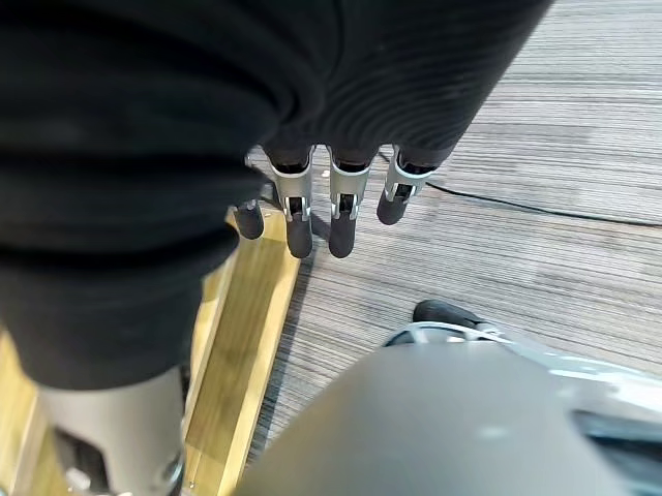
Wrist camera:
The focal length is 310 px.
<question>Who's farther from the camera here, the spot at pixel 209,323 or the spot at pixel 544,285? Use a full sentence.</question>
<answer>Of the two, the spot at pixel 209,323 and the spot at pixel 544,285, the farther is the spot at pixel 544,285.</answer>
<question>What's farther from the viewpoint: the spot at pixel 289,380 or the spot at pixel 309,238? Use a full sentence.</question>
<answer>For the spot at pixel 289,380 versus the spot at pixel 309,238, the deeper object is the spot at pixel 289,380.</answer>
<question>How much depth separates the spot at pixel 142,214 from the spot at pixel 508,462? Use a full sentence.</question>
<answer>The spot at pixel 508,462 sits deeper in the scene than the spot at pixel 142,214, by 81 mm.</answer>
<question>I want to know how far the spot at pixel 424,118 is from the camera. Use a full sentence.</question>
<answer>The camera is separated from the spot at pixel 424,118 by 71 mm.</answer>
